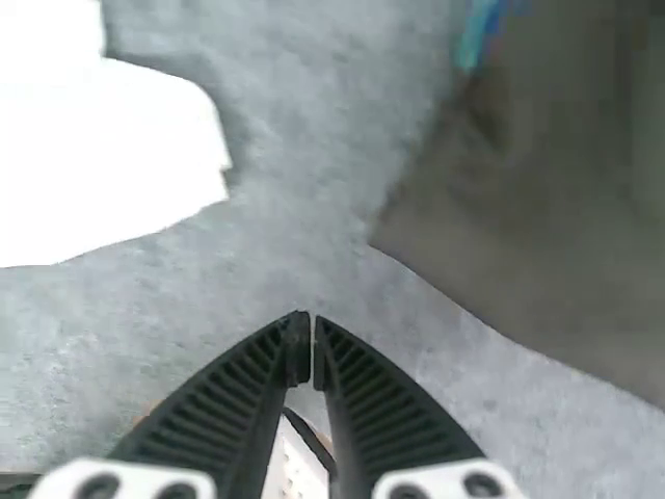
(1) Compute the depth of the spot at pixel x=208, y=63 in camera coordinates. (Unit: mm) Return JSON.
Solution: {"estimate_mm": 200}
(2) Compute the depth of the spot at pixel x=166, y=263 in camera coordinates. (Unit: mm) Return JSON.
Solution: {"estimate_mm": 231}
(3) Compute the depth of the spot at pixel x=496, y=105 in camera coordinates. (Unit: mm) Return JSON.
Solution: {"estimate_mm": 199}
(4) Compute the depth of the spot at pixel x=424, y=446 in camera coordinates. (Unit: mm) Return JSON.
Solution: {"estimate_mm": 85}
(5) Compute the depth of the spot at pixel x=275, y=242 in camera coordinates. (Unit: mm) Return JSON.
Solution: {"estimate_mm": 228}
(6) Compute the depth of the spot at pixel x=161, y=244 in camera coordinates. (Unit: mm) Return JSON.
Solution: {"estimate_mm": 228}
